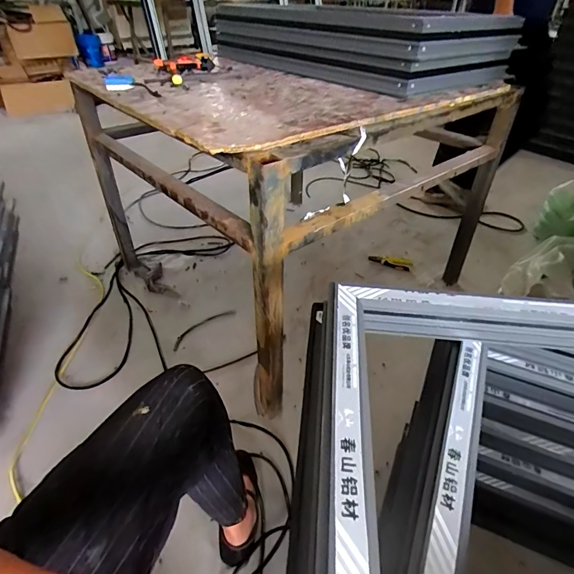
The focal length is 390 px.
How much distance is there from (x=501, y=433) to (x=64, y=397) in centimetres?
113.1

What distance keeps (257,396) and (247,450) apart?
0.144 m

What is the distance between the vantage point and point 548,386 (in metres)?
0.650

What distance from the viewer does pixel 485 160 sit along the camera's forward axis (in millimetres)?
1197

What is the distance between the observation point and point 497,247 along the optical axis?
1.699 metres

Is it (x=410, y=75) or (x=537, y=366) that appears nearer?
(x=537, y=366)

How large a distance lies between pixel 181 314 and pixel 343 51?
98.6 centimetres

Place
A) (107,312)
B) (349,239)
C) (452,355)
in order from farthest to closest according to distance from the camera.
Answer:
(349,239) > (107,312) > (452,355)

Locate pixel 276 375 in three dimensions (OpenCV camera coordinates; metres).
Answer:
(-0.027, 0.219, 0.963)

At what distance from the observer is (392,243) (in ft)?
6.455

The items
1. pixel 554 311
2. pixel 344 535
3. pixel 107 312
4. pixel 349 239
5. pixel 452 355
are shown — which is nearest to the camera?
pixel 344 535

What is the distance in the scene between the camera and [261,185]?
2.196ft

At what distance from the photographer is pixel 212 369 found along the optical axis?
1.242 meters

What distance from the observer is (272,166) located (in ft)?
2.172

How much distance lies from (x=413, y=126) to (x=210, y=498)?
85.5cm

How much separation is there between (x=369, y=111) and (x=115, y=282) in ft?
3.738

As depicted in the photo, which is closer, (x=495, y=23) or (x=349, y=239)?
(x=495, y=23)

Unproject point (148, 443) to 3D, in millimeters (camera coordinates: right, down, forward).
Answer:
(-174, 196, 491)

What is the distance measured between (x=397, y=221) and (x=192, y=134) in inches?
59.12

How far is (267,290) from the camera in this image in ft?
2.658

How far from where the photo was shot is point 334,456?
36.0cm

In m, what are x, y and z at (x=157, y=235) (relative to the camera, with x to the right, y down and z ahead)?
(-0.595, -0.238, 1.802)

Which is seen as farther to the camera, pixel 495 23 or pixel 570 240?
pixel 570 240
